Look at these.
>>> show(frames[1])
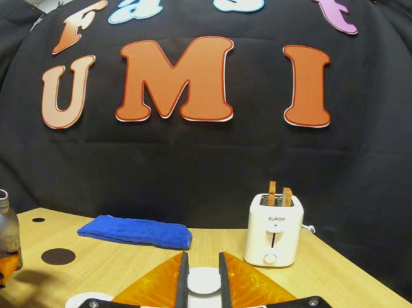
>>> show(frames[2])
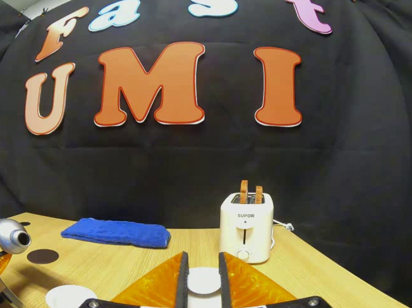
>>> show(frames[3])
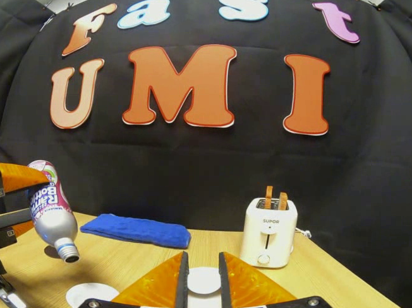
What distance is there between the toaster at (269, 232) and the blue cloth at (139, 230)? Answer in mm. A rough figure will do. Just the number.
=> 402
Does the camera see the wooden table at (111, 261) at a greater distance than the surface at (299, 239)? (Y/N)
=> N
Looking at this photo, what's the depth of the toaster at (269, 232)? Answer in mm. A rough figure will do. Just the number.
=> 385
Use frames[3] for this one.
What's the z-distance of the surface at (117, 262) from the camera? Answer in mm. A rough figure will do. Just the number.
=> 392
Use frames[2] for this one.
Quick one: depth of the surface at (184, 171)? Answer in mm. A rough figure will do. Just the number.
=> 617
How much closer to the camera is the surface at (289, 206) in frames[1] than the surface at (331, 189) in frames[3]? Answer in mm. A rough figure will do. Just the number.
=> 136
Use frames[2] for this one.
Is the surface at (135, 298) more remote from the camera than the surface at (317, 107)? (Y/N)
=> N
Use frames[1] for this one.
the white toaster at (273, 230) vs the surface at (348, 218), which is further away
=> surface at (348, 218)
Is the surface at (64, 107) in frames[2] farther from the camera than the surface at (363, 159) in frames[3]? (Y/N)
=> Y
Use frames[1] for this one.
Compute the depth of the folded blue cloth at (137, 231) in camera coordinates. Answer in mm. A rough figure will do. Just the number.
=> 547
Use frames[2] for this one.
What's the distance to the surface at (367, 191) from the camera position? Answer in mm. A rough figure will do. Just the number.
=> 482
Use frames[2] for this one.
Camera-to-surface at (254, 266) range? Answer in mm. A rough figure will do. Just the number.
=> 385
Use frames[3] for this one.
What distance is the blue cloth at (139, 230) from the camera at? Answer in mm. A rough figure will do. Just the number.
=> 571
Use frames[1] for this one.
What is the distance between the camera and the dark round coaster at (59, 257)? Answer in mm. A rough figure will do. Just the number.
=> 350
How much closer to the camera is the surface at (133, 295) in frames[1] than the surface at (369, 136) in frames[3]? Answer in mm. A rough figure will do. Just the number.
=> 423
